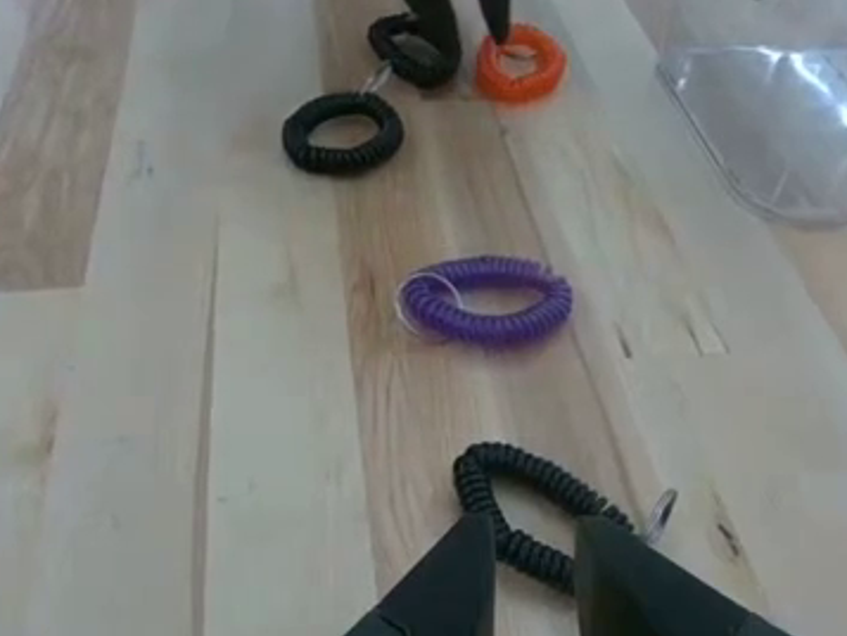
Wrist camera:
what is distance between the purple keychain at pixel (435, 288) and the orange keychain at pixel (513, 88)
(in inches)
approx. 5.4 inches
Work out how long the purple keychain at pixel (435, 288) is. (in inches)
approx. 2.3 inches
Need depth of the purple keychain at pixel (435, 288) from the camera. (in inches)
approx. 10.6 inches
